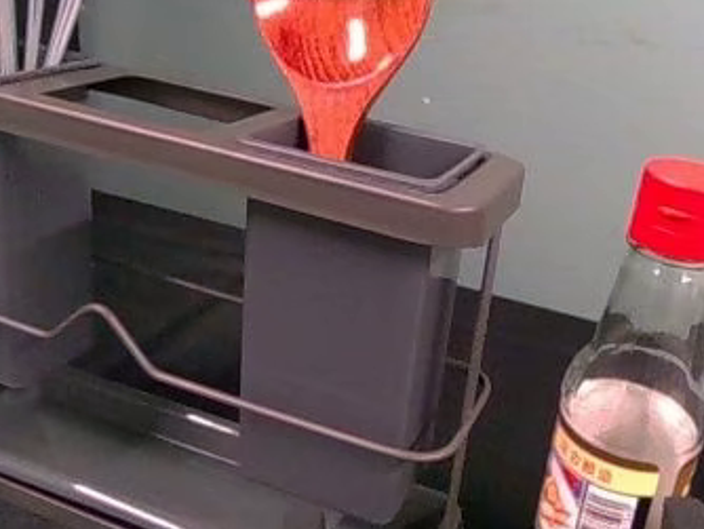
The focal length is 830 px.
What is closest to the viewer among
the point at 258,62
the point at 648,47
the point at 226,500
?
the point at 226,500

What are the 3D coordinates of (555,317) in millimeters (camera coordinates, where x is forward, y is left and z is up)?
(512, -127, -33)

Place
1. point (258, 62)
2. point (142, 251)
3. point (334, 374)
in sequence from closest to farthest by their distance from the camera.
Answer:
point (334, 374)
point (142, 251)
point (258, 62)

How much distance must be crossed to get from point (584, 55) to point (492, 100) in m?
0.099

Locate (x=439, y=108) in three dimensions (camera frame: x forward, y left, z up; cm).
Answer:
(81.5, -8.7, 15.5)

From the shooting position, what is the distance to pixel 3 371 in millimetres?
327

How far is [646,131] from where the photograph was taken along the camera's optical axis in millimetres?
743

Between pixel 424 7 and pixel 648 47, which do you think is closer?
pixel 424 7

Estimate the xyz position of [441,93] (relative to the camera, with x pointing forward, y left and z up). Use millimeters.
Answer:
(809, -89, 169)

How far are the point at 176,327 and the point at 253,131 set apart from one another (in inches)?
9.00

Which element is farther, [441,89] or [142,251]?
[441,89]

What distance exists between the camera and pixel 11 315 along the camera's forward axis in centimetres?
31.6

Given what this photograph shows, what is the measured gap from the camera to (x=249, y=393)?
27.8 centimetres

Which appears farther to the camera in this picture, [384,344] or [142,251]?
[142,251]

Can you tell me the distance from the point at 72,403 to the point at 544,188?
0.546 m

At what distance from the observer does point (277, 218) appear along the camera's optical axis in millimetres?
246

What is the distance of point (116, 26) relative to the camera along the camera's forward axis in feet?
3.048

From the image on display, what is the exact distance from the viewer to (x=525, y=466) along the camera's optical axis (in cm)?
38.3

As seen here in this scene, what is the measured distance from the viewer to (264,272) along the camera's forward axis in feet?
0.840

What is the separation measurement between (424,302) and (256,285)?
5.5cm

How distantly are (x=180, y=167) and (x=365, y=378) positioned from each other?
8.3 centimetres

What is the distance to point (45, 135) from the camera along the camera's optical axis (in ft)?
0.859

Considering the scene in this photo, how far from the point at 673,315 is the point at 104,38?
0.840 m
